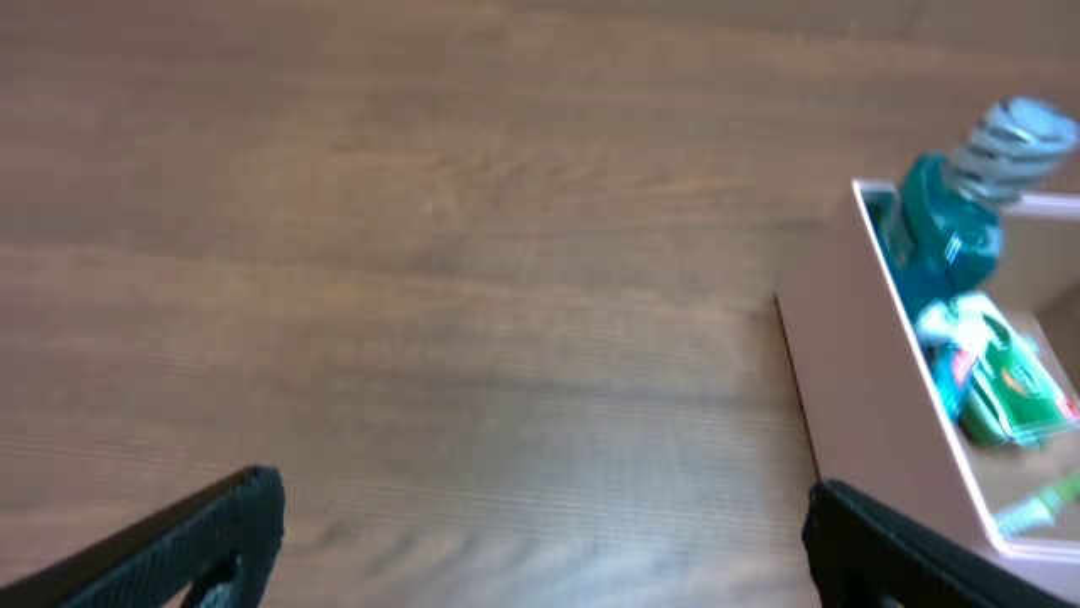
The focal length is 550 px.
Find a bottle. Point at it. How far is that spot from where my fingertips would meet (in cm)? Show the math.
Where the fingertips would meet: at (536, 499), depth ≈ 9.5 cm
Bottle: at (942, 238), depth ≈ 23.5 cm
Forward = object depth - fingertip depth = 23.5 - 9.5 = 14.0 cm
Right of the fingertips ≈ 17.4 cm
Down from the fingertips ≈ -6.3 cm
Distance = √(forward² + right² + down²) = √(14.0² + 17.4² + (-6.3)²) = 23.2 cm
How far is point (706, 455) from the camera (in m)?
0.302
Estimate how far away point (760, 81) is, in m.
0.515
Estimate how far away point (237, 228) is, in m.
0.372
